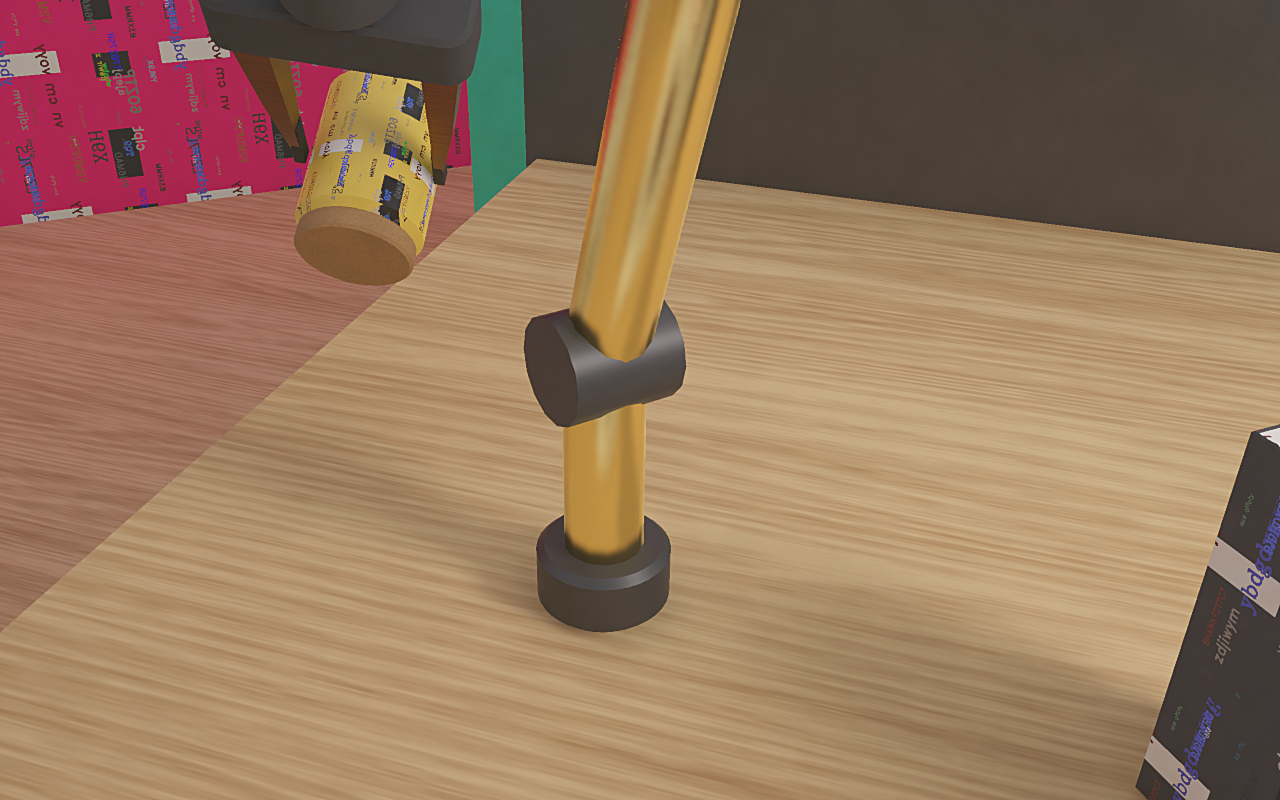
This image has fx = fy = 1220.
| the jar at column 367, row 181 camera depth (m) | 0.754 |
| depth diff the point at column 1265, row 145 - the point at column 655, row 543 (m) | 0.380 |
| the point at column 1073, row 412 distance to camera (m) | 0.816 |
